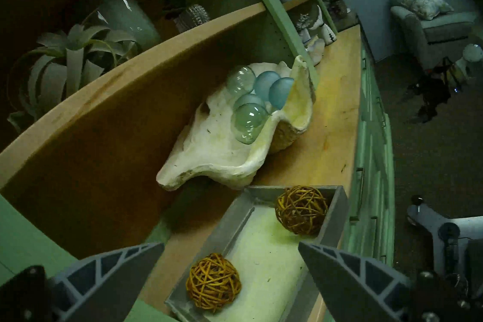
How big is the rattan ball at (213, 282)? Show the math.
Physical size ≈ 7.9 cm
Edges: (191, 298), (235, 268)
Size in the image = √((235 − 191)² + (298 − 268)²) = 53 px
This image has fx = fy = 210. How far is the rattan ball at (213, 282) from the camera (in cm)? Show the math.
Distance from the camera = focal length × physical size ÷ size in the image = 210 × 7.9 ÷ 53 = 31.3 cm
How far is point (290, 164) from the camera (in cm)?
49.7
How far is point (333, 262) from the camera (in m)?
0.081
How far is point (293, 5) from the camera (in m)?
0.812
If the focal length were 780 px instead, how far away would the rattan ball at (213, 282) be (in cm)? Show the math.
Distance from the camera = focal length × physical size ÷ size in the image = 780 × 7.9 ÷ 53 = 116.3 cm
